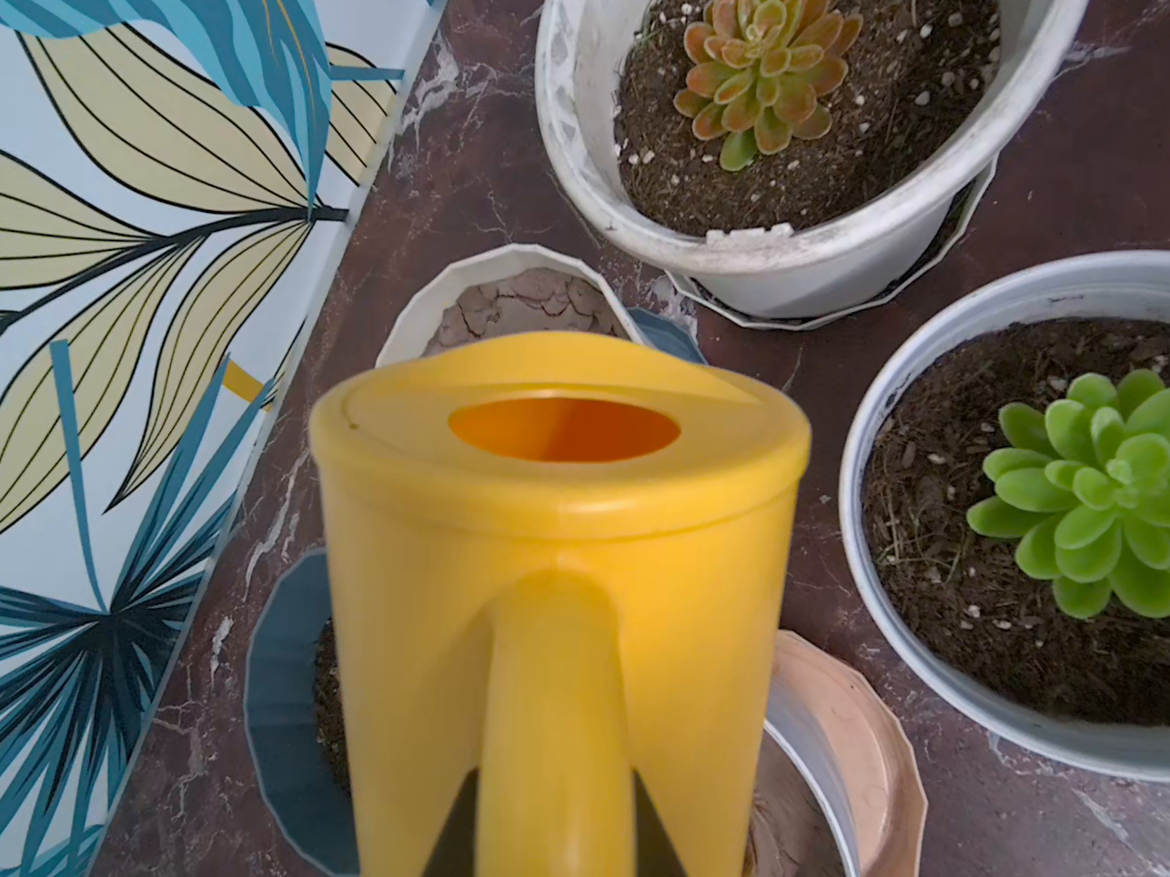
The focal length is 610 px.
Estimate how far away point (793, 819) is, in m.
0.214
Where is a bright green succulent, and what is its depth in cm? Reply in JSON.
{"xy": [1123, 502], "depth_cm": 15.8}
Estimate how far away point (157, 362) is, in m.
0.437
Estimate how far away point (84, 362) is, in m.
0.402
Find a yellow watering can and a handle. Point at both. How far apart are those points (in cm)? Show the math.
Yellow watering can: at (559, 483), depth ~ 8.2 cm
Handle: at (559, 779), depth ~ 6.0 cm
Difference in the image plane ~ 2.6 cm
Depth difference = 8.2 - 6.0 = 2.2 cm
Total distance = sqrt(difference in the image plane**2 + depth difference**2) = sqrt(2.6**2 + 2.2**2) = 3.4 cm
